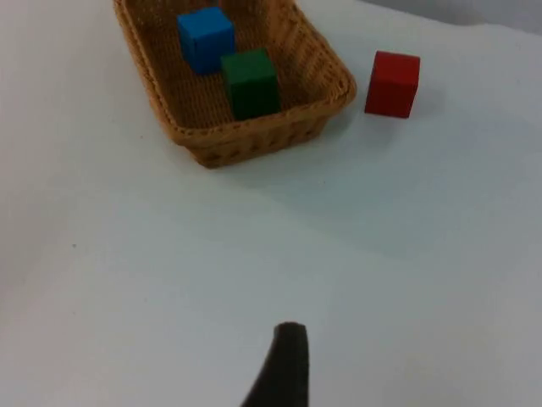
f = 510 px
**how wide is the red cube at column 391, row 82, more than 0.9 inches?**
yes

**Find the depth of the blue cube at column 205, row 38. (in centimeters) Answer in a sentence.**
The blue cube at column 205, row 38 lies at roughly 56 centimeters from the camera.

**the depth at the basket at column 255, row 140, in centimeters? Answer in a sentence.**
The basket at column 255, row 140 has a depth from the camera of 50 centimeters.

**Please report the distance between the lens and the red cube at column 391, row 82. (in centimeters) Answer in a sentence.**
Seen from the camera, the red cube at column 391, row 82 lies at a depth of 54 centimeters.

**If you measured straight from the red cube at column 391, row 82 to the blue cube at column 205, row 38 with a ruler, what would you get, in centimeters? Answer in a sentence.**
Measured in 3D, the distance from the red cube at column 391, row 82 to the blue cube at column 205, row 38 is 20 centimeters.

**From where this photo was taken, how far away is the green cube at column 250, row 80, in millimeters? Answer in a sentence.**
Seen from the camera, the green cube at column 250, row 80 lies at a depth of 514 millimeters.

